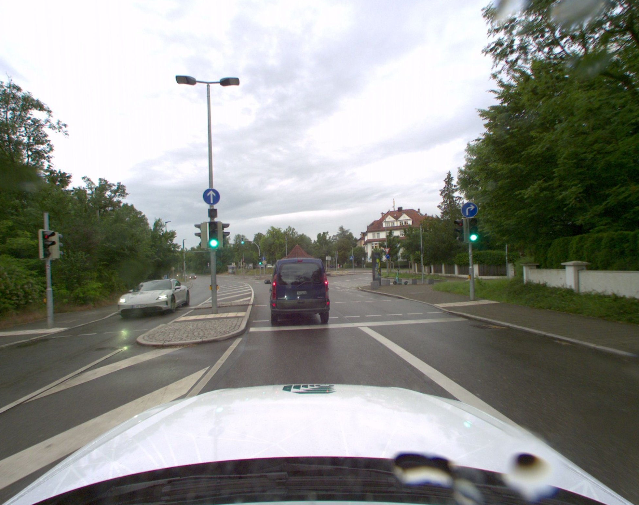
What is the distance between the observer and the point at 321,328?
7.80 metres

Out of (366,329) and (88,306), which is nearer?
(366,329)

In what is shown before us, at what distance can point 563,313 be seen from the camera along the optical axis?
28.5 feet

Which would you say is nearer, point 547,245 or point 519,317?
point 519,317

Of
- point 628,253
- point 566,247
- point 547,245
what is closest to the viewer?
point 628,253

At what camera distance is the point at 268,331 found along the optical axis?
7737mm

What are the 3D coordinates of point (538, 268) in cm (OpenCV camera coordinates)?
(802, 61, 1202)

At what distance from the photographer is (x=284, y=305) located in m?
7.98

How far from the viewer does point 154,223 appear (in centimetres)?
3596

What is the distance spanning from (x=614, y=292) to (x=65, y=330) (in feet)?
51.9

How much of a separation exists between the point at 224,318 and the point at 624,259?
11.1 m

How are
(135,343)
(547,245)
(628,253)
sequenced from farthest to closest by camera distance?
1. (547,245)
2. (628,253)
3. (135,343)

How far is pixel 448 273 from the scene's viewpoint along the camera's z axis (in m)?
38.9

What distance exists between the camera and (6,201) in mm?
18643

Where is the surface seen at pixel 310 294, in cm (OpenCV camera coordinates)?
(-25, 108, 814)

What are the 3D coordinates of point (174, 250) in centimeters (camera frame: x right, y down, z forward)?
(-1704, -23, 3608)

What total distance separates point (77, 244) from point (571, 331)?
67.1 ft

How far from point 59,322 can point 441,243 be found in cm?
3511

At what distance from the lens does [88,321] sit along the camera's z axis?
36.7ft

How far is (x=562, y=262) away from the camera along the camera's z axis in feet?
34.3

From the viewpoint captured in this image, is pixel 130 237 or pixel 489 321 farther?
pixel 130 237

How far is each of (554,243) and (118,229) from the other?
21521 millimetres

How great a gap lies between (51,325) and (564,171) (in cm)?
1770
